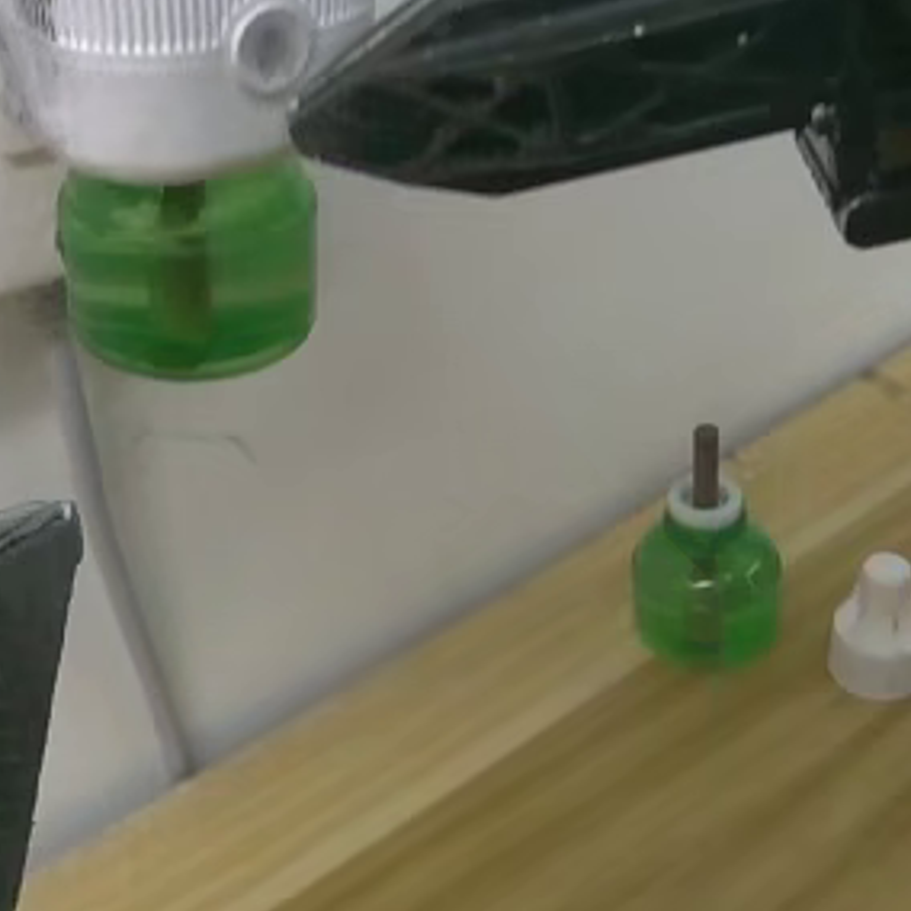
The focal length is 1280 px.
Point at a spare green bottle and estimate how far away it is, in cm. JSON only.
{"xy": [700, 582], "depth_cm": 37.1}
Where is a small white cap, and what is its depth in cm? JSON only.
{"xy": [877, 623], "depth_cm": 35.9}
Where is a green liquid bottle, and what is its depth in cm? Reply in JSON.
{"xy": [190, 264], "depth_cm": 19.9}
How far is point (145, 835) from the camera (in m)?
0.351
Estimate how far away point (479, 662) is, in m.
0.389
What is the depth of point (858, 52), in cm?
14.8
